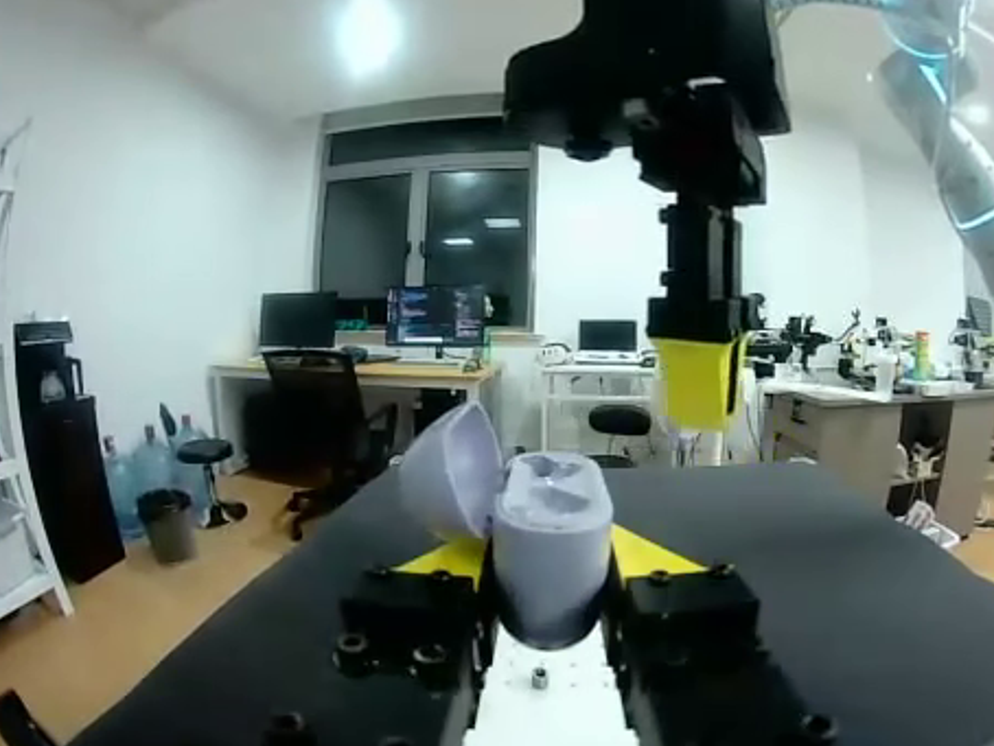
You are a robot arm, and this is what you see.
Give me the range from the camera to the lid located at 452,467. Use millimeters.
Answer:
approximately 101 millimeters
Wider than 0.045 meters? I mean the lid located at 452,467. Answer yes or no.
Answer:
no
